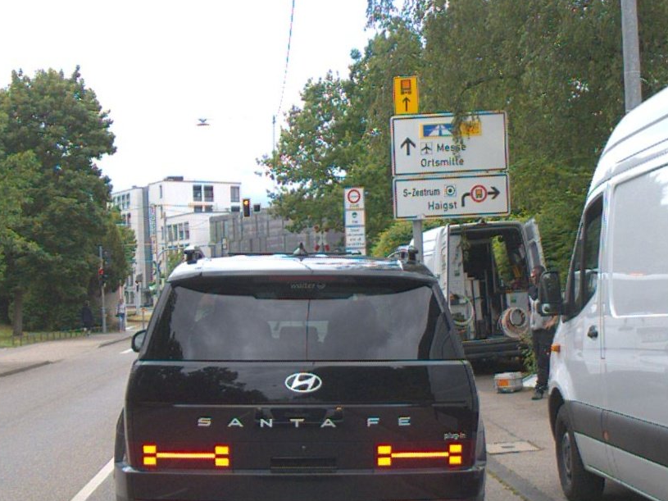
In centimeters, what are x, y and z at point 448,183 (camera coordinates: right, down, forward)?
(199, -111, 2302)

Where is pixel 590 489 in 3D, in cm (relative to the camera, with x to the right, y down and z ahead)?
(182, 162, 941)

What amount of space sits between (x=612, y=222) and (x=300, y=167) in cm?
5571

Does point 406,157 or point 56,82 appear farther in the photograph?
point 56,82

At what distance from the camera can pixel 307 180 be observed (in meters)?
62.9

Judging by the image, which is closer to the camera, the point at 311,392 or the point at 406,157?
the point at 311,392

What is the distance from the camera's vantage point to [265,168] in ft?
206

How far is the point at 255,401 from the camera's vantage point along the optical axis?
5.89m

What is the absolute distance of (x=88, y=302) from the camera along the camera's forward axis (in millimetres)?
71840

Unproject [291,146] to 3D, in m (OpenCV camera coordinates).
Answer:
(-2.07, -4.81, 64.27)

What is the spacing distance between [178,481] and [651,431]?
117 inches

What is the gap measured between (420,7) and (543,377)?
30.4ft

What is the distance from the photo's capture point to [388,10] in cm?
2357

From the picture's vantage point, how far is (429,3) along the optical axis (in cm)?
2522

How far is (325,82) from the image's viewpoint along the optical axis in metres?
63.4

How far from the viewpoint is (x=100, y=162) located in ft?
194

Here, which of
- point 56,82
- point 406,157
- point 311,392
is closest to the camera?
point 311,392

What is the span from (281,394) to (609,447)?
12.0 ft

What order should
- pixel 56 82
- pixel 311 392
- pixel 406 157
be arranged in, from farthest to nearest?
pixel 56 82
pixel 406 157
pixel 311 392

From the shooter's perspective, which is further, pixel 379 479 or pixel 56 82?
pixel 56 82

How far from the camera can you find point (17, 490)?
34.6 ft

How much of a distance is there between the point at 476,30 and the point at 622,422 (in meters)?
14.8

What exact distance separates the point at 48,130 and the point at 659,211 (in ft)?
175
